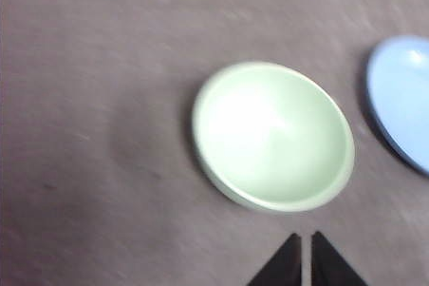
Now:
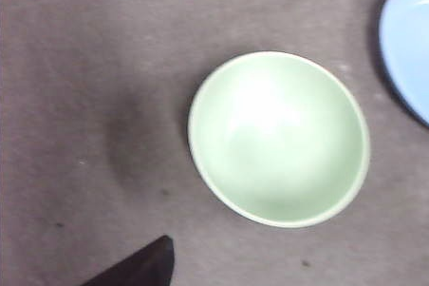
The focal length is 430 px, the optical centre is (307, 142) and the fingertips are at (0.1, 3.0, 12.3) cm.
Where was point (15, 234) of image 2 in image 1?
[6, 188]
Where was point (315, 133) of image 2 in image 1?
[304, 143]
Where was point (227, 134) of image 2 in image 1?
[229, 126]
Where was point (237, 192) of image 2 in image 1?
[230, 172]
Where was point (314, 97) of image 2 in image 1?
[308, 111]
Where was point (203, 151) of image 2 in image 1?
[204, 136]
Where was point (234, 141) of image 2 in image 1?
[236, 133]
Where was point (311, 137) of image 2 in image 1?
[300, 146]
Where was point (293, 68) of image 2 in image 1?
[293, 83]
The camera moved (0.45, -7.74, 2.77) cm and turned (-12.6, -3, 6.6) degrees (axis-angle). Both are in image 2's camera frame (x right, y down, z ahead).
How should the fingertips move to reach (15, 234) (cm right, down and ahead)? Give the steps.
Same point in image 1: (6, 188)
Lens distortion: small
With the camera's turn undone = (6, 188) rotated by (12.6, 3, -6.6) degrees = (42, 125)
Shift in y = 125 − 234 = -109 px
Pixels from centre = 125 − 142 = -17 px
Depth = (focal length × move down − pixels from centre × move ahead) ÷ shift = (430 × (-7.74) − (-17) × 2.77) ÷ (-109) = (-3328.2 − (-47.09)) ÷ (-109) = -3281.11 ÷ (-109) = 30.1 cm
Right of the camera = (x − centre x) × depth ÷ focal length = (15 − 307) × 30.1 ÷ 430 = -20.4 cm
Down from the camera = (y − centre y) × depth ÷ focal length = (234 − 142) × 30.1 ÷ 430 = 6.4 cm
From the fingertips = (right, down, depth) − fingertips = (-20.4, 6.4, 30.1) − (0.1, 3.0, 12.3) = (-20.5, 3.4, 17.8) cm
Between the fingers? no
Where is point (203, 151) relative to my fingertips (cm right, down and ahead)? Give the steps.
Same point in image 1: (204, 136)
Lens distortion: small
With the camera's turn undone = (204, 136) rotated by (12.6, 3, -6.6) degrees = (220, 51)
Shift in y = 51 − 151 = -100 px
Pixels from centre = 51 − 142 = -91 px
Depth = (focal length × move down − pixels from centre × move ahead) ÷ shift = (430 × (-7.74) − (-91) × 2.77) ÷ (-100) = (-3328.2 − (-252.07)) ÷ (-100) = -3076.13 ÷ (-100) = 30.8 cm
Right of the camera = (x − centre x) × depth ÷ focal length = (203 − 307) × 30.8 ÷ 430 = -7.4 cm
Down from the camera = (y − centre y) × depth ÷ focal length = (151 − 142) × 30.8 ÷ 430 = 0.6 cm
From the fingertips = (right, down, depth) − fingertips = (-7.4, 0.6, 30.8) − (0.1, 3.0, 12.3) = (-7.5, -2.4, 18.5) cm
Between the fingers? no
